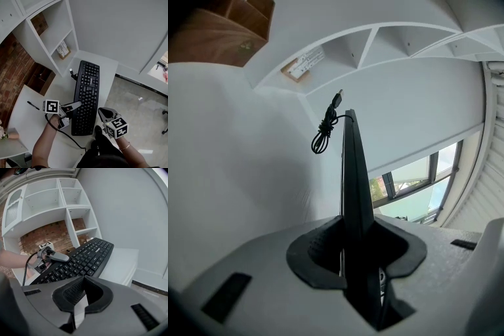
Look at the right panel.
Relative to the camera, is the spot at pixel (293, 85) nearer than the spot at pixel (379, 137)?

Yes

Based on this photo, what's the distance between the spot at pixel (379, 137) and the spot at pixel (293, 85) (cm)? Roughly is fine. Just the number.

72

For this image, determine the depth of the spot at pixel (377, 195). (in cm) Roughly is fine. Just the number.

167

